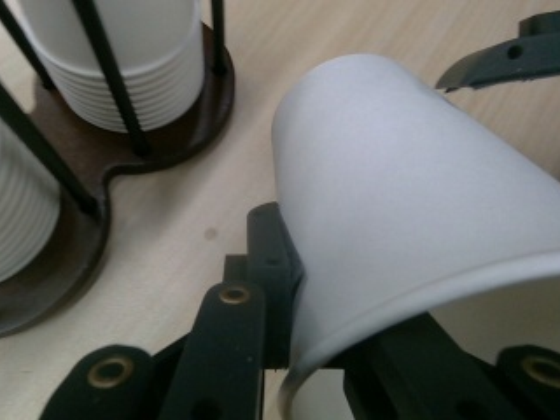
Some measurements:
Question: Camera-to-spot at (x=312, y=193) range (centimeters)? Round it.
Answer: 9 cm

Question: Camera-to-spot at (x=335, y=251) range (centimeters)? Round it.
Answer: 8 cm

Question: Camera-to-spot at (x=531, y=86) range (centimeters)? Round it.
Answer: 26 cm

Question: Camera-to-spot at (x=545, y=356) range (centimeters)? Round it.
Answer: 6 cm

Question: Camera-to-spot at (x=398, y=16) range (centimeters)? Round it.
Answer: 26 cm

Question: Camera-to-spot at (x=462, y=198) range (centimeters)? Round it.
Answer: 7 cm

